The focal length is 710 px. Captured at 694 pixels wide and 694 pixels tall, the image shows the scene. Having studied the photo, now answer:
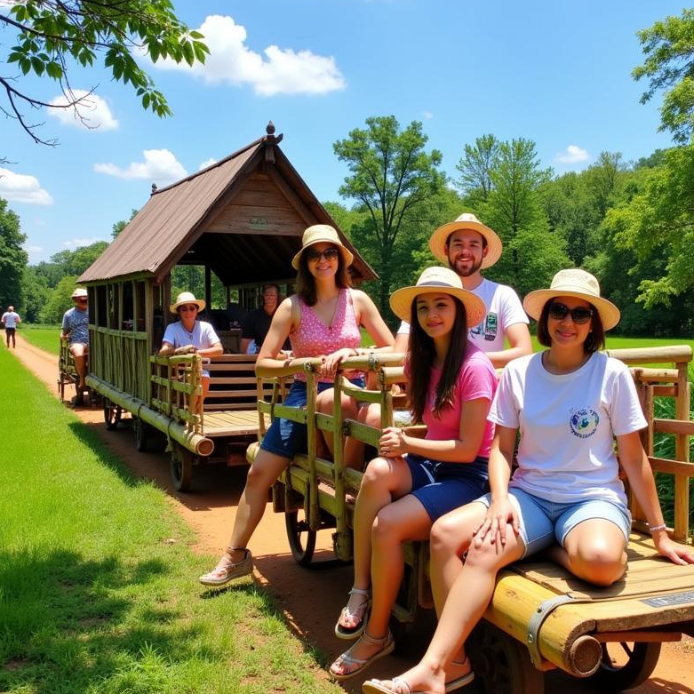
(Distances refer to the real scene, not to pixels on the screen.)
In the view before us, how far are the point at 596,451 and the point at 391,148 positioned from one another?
52115mm

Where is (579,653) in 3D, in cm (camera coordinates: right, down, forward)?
(89, 117, 268)

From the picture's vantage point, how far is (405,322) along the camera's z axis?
453cm

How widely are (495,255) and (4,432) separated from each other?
418 inches

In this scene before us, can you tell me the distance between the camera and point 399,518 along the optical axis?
142 inches

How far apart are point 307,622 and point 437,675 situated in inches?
78.2

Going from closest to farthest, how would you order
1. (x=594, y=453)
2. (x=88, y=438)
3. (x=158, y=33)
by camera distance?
(x=594, y=453)
(x=158, y=33)
(x=88, y=438)

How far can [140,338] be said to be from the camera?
11.3m

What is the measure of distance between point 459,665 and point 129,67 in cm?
532

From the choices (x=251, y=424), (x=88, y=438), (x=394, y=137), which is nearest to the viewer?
(x=251, y=424)

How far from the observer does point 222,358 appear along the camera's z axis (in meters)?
9.57

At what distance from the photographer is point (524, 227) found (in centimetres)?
4683

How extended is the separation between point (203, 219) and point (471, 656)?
7.54 m

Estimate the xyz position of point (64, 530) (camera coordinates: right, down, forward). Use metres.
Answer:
(-2.62, 1.70, 6.79)

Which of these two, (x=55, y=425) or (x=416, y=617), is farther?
(x=55, y=425)

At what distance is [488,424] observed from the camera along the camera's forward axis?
4.05 m

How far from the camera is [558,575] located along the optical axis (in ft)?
10.7

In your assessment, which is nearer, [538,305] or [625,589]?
[625,589]

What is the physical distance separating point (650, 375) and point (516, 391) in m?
0.92

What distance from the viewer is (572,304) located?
3489 millimetres

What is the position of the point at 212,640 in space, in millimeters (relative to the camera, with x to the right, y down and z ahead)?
(-834, 1831, 4510)

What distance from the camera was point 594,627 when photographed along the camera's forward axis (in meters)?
2.73
